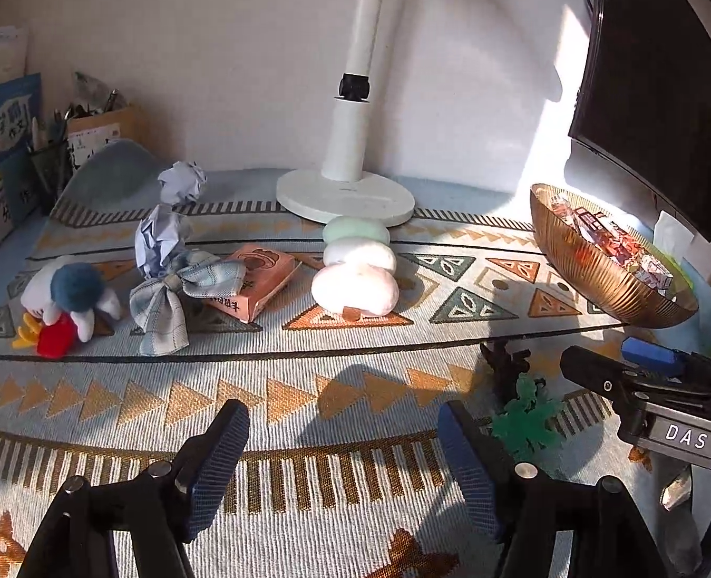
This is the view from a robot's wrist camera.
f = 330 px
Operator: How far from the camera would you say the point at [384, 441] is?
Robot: 14 centimeters
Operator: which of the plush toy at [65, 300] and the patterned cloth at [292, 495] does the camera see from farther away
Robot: The plush toy
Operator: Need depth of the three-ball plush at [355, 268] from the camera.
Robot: 20 centimeters
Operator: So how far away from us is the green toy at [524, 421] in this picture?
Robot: 14 centimeters
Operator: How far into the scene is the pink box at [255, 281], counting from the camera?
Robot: 19 centimeters
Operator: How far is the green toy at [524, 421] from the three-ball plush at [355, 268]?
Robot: 13 centimeters
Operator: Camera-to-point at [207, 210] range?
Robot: 31 centimeters
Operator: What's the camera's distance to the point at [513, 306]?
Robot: 26 centimeters
